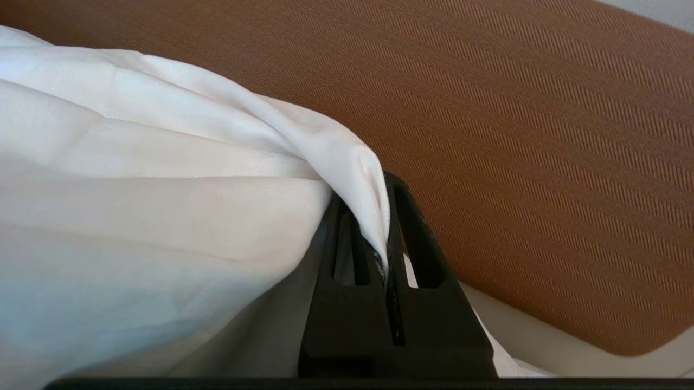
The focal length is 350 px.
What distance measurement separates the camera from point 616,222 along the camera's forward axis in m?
0.30

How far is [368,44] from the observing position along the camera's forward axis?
0.30 metres

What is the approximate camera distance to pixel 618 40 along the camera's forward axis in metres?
0.24

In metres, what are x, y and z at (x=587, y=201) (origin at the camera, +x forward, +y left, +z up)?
(0.304, -0.211, -0.004)

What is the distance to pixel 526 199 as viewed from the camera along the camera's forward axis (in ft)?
1.06

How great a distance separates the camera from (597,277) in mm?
342

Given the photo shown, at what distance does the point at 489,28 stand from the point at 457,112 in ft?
0.23

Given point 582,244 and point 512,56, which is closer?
point 512,56

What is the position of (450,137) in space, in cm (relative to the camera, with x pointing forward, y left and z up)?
(31.7, -9.3, 5.4)

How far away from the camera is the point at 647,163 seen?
27.2cm

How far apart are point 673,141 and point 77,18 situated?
1.984 ft

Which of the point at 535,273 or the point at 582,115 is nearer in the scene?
the point at 582,115

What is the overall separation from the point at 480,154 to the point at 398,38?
12.5 centimetres

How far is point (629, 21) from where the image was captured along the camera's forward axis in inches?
9.21

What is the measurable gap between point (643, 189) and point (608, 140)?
0.06 m

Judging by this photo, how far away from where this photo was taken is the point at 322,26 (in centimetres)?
30.9

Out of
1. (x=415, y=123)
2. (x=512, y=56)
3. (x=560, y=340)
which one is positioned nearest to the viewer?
(x=512, y=56)
